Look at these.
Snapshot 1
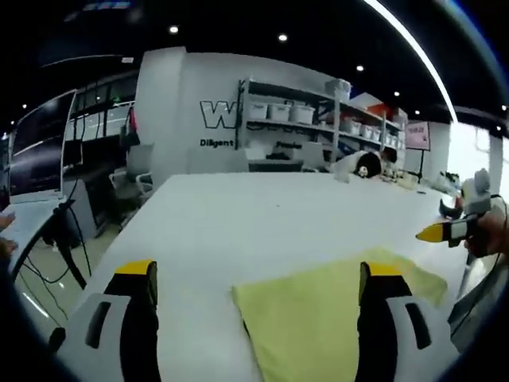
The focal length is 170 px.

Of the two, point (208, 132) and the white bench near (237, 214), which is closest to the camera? The white bench near (237, 214).
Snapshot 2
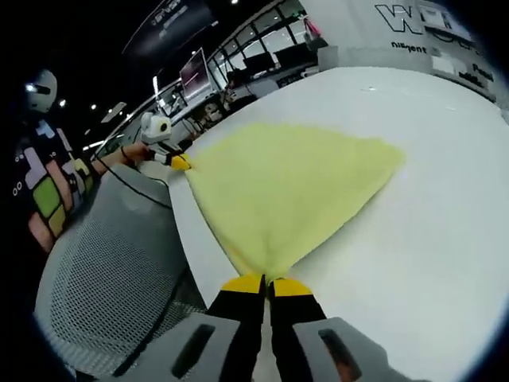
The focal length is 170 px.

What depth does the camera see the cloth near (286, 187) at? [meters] 0.19 metres.
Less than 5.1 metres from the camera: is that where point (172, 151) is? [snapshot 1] Yep.
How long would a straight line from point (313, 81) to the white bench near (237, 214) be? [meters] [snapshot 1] 3.37 metres.
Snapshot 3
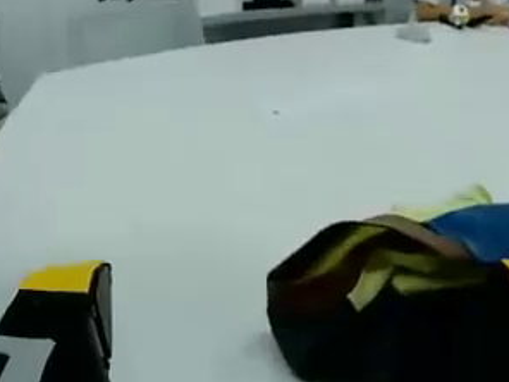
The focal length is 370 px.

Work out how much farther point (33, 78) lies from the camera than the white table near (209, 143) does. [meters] 1.66 metres.
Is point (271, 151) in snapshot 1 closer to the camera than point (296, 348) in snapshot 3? Nope.
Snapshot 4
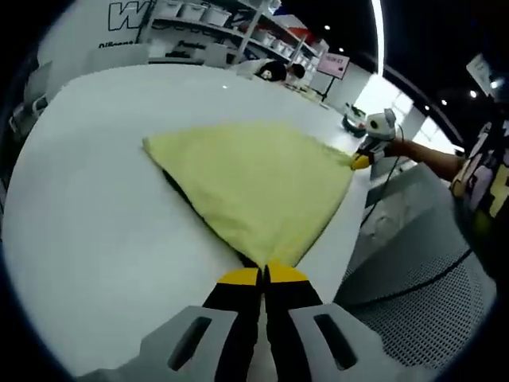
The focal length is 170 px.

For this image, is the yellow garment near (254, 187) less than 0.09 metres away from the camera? Nope.
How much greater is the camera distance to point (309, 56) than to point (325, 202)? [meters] 3.06 metres.
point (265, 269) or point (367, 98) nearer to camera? Point (265, 269).
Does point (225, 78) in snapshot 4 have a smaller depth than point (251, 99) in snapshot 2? Yep.
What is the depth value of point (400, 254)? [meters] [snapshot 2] 0.09 metres.
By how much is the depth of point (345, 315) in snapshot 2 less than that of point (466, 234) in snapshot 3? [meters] 0.10 metres.
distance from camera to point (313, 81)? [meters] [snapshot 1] 2.73 metres.
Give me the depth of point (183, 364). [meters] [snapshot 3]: 0.21 metres.
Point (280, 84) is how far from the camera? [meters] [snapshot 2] 1.84 metres.
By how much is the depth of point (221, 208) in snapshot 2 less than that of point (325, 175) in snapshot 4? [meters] 0.07 metres.
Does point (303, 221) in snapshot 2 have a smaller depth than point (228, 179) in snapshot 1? Yep.
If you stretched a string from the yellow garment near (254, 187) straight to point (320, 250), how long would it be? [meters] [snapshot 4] 0.10 metres.
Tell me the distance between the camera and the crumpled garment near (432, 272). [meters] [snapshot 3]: 0.19 metres.
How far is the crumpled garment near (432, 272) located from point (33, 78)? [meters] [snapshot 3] 2.66 metres.
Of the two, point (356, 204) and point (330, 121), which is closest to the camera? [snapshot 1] Point (356, 204).
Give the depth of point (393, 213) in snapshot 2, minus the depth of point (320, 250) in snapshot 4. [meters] -0.05 metres.
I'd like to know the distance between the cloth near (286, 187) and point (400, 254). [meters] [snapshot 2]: 0.14 metres.
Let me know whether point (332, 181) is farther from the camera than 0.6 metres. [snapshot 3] Nope.
